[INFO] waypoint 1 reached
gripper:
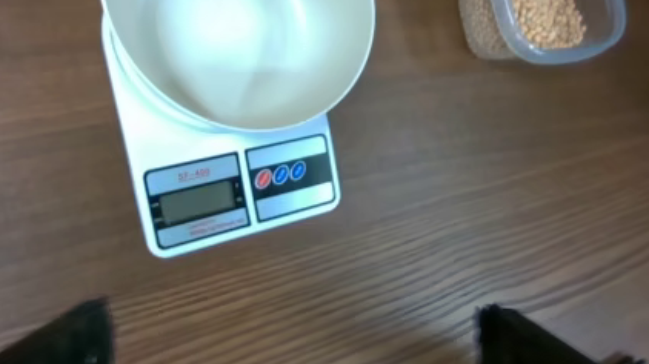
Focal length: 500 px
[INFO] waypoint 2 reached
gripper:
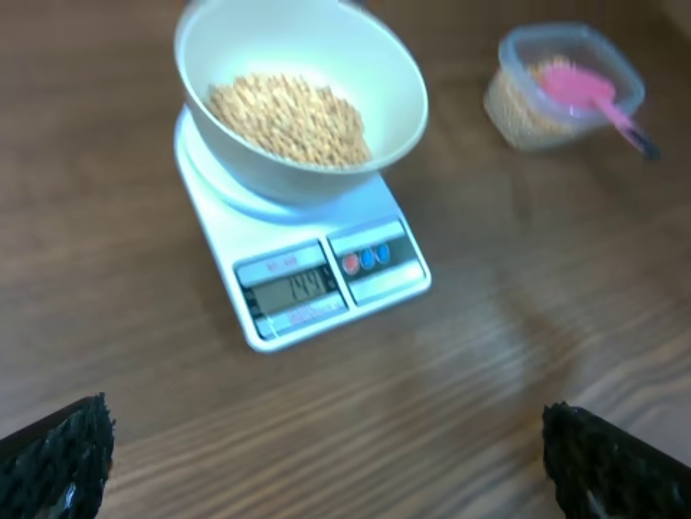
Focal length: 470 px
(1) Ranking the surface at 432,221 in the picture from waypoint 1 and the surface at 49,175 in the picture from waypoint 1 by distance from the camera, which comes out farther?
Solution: The surface at 432,221 in the picture from waypoint 1 lies farther out.
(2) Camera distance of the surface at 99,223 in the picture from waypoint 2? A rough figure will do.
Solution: Close to 320mm.
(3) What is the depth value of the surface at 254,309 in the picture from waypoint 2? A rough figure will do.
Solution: The camera is 306mm from the surface at 254,309 in the picture from waypoint 2.
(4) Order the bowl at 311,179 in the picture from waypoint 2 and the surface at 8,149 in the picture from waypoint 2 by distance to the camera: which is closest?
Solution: The bowl at 311,179 in the picture from waypoint 2 is the nearer one.
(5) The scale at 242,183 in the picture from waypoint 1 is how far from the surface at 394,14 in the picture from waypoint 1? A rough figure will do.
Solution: Just about 219mm.
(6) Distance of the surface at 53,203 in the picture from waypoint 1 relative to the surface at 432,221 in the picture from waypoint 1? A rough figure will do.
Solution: Best guess: 309mm.
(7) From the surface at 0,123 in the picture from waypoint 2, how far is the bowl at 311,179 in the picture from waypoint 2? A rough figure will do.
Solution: Around 243mm.
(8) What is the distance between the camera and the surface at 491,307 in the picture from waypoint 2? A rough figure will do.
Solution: That's 389mm.
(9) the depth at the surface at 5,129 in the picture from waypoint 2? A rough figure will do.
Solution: The surface at 5,129 in the picture from waypoint 2 sits about 331mm away.
